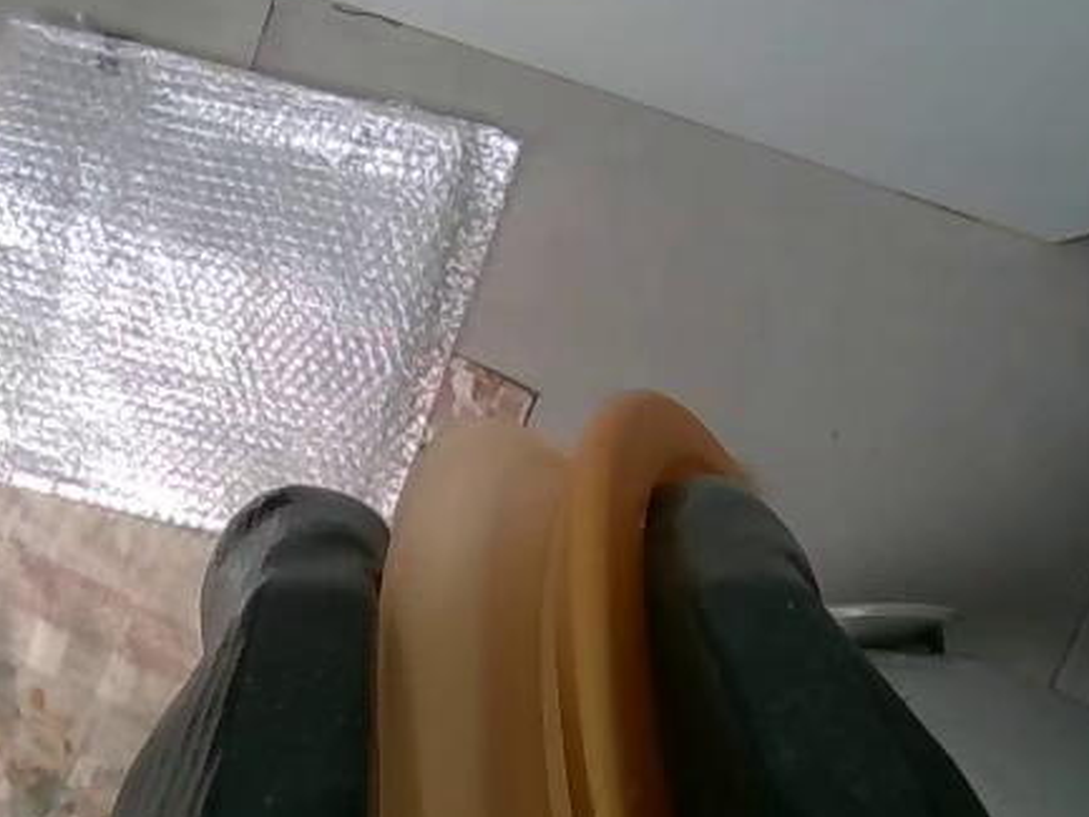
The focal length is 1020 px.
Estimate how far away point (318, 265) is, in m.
0.622
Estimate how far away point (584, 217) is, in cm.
60.7
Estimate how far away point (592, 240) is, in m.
0.608
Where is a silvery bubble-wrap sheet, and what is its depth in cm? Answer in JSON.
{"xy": [217, 262], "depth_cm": 62.8}
